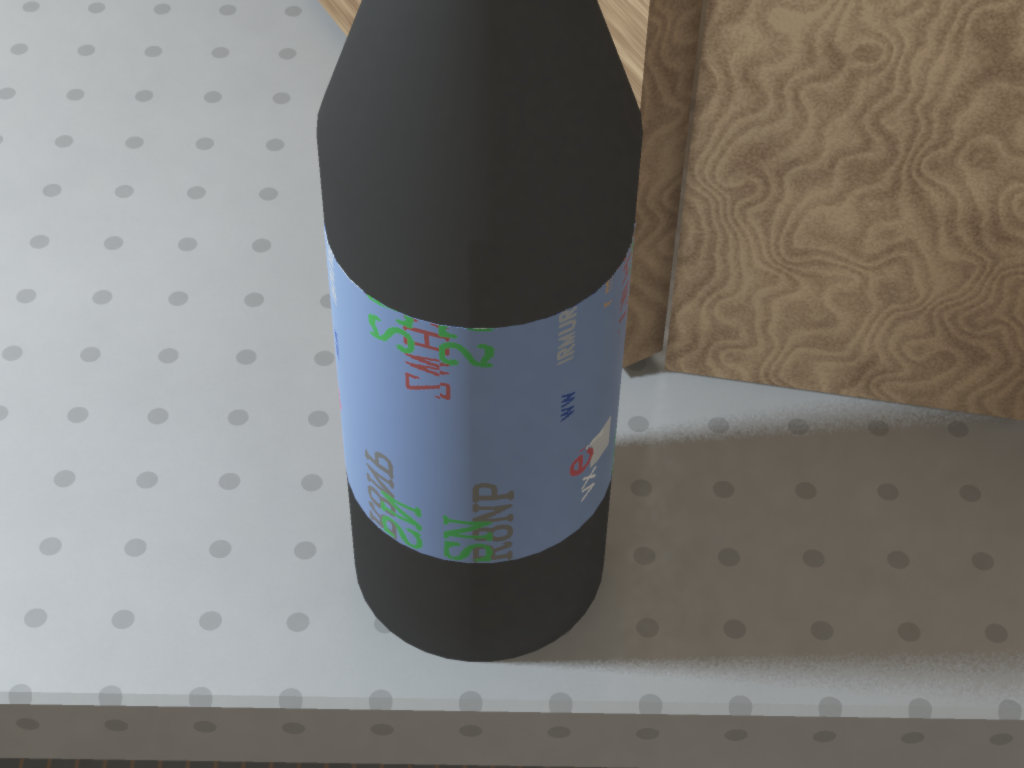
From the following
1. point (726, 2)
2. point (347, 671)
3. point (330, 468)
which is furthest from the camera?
point (330, 468)

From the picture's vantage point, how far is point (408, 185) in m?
0.32

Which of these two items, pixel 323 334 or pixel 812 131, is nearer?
pixel 812 131

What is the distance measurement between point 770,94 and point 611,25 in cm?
3.8

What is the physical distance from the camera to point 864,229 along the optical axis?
0.43m

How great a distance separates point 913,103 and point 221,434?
0.619 ft

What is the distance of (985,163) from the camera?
41.3cm

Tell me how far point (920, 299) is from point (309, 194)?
0.18m

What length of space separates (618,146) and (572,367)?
49 millimetres

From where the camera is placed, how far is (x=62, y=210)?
0.52 metres

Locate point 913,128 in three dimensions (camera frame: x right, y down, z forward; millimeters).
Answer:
(89, -56, 409)

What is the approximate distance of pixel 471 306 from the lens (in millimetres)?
335

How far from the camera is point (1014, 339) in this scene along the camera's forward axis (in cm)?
45.3

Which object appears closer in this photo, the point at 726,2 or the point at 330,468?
the point at 726,2

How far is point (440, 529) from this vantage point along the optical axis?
0.39 m

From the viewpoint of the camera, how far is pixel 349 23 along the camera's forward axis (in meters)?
0.56

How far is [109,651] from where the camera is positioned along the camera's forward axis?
0.43 metres

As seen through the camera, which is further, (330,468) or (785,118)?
(330,468)

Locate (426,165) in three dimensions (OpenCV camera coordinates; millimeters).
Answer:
(-15, -37, 316)

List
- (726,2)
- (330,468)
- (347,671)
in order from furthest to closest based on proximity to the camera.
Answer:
(330,468)
(347,671)
(726,2)

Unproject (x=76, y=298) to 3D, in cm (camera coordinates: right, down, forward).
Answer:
(-11.7, -2.3, 49.9)

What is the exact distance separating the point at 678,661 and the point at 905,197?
11.9cm

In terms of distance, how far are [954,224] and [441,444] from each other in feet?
0.46
